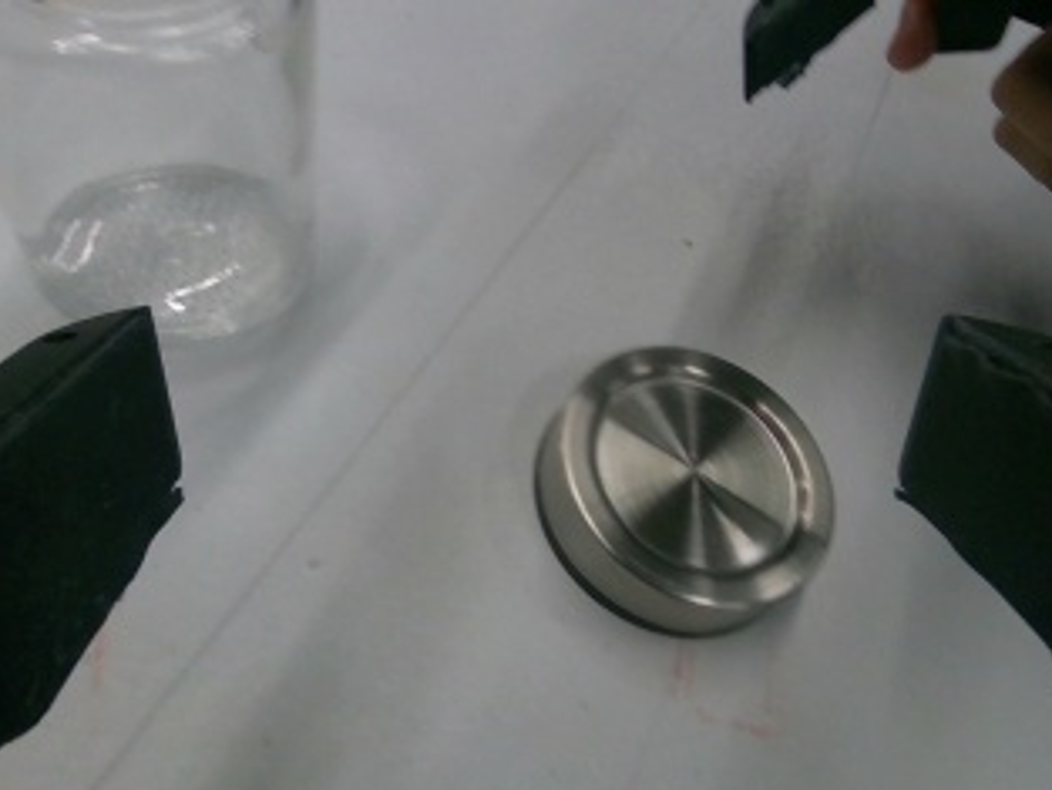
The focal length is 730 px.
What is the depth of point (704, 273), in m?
0.243
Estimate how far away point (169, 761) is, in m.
0.139
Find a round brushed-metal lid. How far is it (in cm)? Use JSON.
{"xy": [683, 479], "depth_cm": 17.6}
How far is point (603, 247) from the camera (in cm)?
24.0
